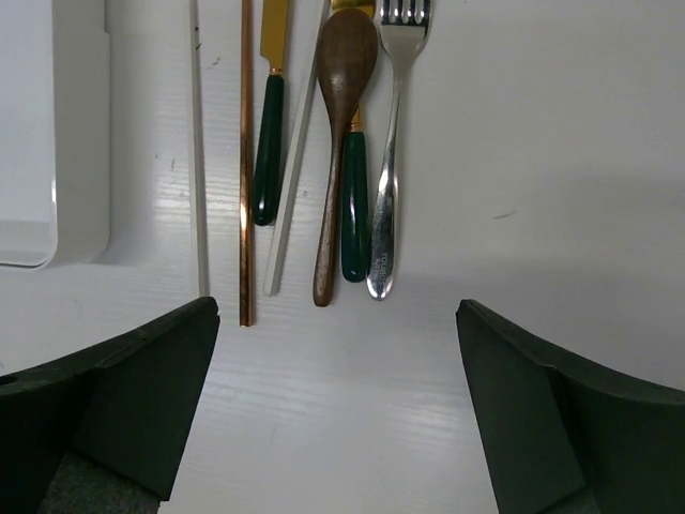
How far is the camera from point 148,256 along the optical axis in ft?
0.830

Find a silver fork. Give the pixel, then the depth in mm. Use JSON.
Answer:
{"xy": [387, 162], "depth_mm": 229}

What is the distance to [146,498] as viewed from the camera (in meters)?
0.099

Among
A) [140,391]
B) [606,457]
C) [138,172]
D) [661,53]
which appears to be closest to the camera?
[606,457]

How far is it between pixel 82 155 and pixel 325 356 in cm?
17.5

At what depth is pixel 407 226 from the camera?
0.764 ft

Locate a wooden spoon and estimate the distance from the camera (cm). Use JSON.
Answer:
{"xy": [341, 130], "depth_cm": 22.3}

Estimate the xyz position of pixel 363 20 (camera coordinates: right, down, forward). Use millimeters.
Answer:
(6, -120, 214)

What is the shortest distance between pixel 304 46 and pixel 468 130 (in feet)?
0.330

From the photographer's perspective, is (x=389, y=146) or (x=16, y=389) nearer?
(x=16, y=389)

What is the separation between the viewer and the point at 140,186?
0.249 metres

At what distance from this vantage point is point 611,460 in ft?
0.198

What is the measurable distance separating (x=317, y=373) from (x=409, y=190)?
0.118 meters

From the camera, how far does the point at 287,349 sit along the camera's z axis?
24.8 centimetres

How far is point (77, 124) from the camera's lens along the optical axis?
0.729 feet

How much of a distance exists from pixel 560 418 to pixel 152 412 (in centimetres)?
9.0

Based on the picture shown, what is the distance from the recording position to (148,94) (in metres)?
0.243

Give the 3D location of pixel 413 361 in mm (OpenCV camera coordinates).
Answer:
(35, 61, 240)

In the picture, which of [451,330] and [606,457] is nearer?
[606,457]

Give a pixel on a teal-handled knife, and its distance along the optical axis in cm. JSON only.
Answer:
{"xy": [269, 150], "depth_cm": 23.0}

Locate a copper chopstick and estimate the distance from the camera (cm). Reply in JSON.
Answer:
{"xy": [246, 162], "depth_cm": 23.9}
